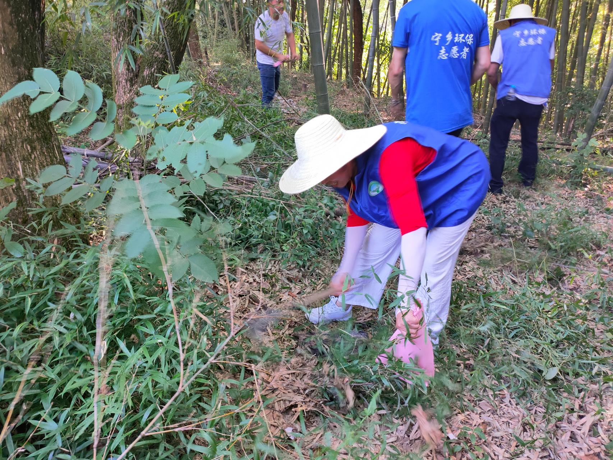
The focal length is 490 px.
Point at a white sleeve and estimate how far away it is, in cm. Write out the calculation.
Position in the image: (410, 265)
Opposite edges: (404, 309), (418, 228)
Size in the image = √((418 - 404)² + (309 - 228)²) = 82 px
Real size ≈ 25.7 cm
Depth = focal length · real size / size in the image = 490 · 25.7 / 82 = 153.6 cm
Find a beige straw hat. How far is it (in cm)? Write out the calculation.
Position in the image: (325, 151)
Opposite edges: (279, 181), (382, 124)
Size in the image = √((382 - 279)² + (181 - 124)²) = 118 px
Real size ≈ 37.8 cm
Depth = focal length · real size / size in the image = 490 · 37.8 / 118 = 157.0 cm
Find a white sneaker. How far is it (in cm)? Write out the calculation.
Position in the image: (329, 313)
Opposite edges: (306, 317), (352, 307)
Size in the image = √((352 - 306)² + (317 - 307)²) = 47 px
Real size ≈ 19.5 cm
Depth = focal length · real size / size in the image = 490 · 19.5 / 47 = 203.3 cm
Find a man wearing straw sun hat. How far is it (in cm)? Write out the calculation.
Position in the image: (393, 214)
Opposite edges: (370, 127), (431, 370)
Size in the image = √((431 - 370)² + (370 - 127)²) = 251 px
Real size ≈ 85.0 cm
Depth = focal length · real size / size in the image = 490 · 85.0 / 251 = 165.9 cm
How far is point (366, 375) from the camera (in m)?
1.688
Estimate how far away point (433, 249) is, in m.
1.742
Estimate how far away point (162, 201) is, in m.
1.263
